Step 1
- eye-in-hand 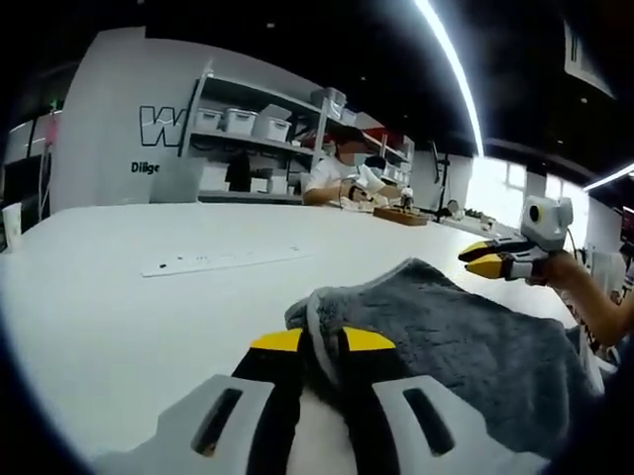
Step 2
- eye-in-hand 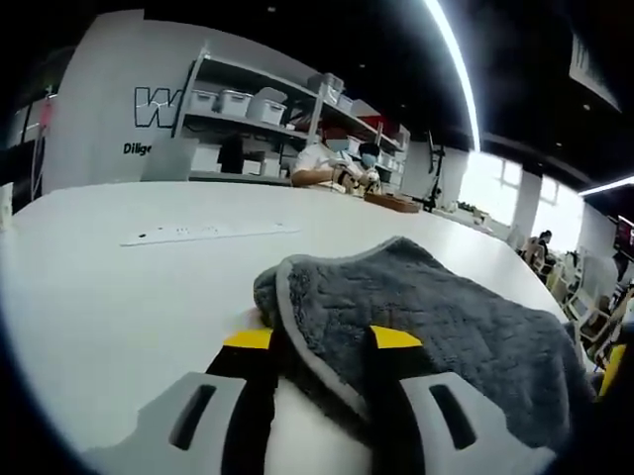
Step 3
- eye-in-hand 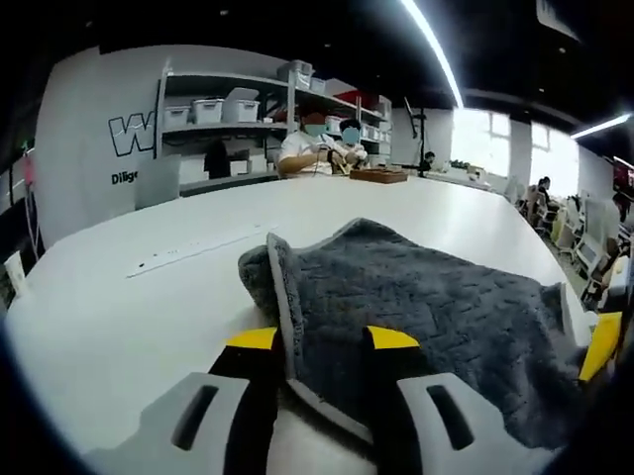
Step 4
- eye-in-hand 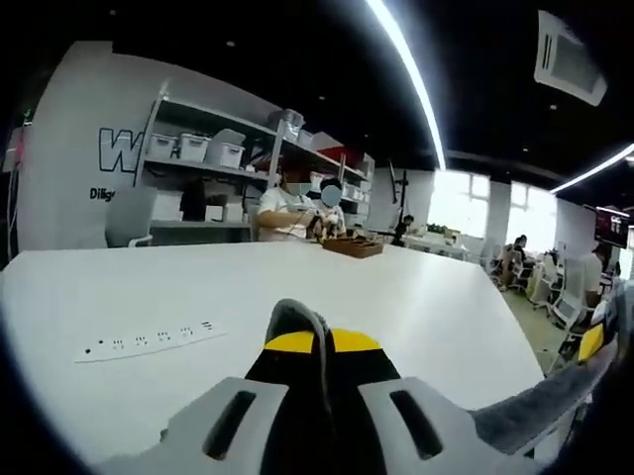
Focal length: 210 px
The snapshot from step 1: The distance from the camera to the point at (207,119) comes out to 1.5 m.
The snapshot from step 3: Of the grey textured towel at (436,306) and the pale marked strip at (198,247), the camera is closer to the grey textured towel.
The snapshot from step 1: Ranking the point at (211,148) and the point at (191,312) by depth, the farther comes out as the point at (211,148).
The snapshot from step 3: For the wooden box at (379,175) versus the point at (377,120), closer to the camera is the wooden box at (379,175).
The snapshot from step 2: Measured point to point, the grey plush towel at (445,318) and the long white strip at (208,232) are 0.3 m apart.
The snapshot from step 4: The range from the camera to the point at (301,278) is 0.6 m.
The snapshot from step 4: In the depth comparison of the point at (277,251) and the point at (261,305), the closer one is the point at (261,305).
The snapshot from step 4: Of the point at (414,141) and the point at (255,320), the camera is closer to the point at (255,320).
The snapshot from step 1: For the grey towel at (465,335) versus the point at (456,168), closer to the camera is the grey towel at (465,335).
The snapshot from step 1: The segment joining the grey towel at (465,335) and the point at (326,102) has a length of 2.7 m.
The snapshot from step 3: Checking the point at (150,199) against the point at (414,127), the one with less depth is the point at (150,199).
